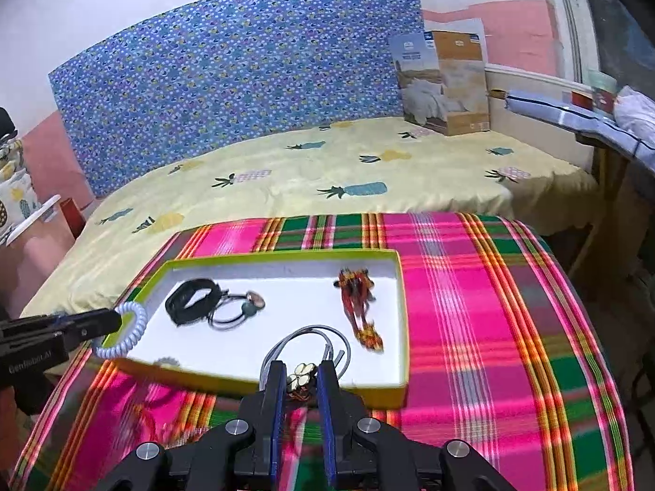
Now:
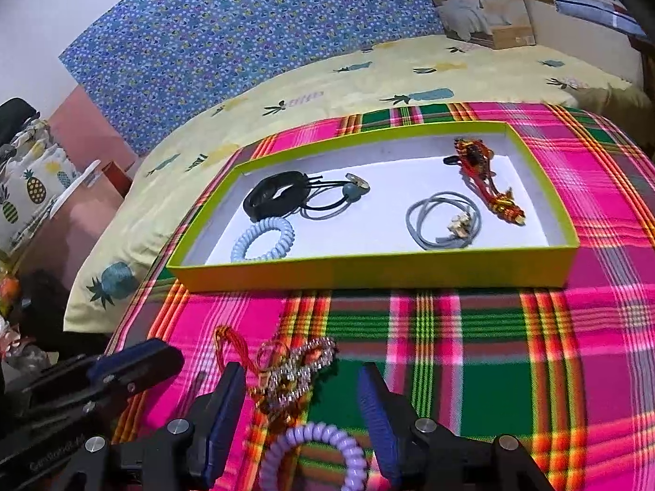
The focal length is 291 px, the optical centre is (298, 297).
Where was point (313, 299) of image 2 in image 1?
[203, 397]
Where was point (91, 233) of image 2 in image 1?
[42, 270]
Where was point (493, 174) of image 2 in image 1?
[373, 299]
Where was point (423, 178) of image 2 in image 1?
[310, 301]
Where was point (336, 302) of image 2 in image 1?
[219, 402]
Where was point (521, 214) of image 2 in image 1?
[379, 343]
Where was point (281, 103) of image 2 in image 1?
[231, 176]
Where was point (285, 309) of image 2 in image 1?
[184, 401]
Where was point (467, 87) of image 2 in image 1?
[404, 182]
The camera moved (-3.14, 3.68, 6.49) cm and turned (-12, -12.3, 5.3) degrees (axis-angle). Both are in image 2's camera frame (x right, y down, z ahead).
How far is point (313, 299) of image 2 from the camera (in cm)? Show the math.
Match in image 1: (203, 397)
Lens distortion: too large to triangulate
Depth ≈ 18.2 cm
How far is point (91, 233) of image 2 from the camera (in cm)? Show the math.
Match in image 1: (42, 270)
Lens distortion: too large to triangulate
Depth ≈ 82.3 cm
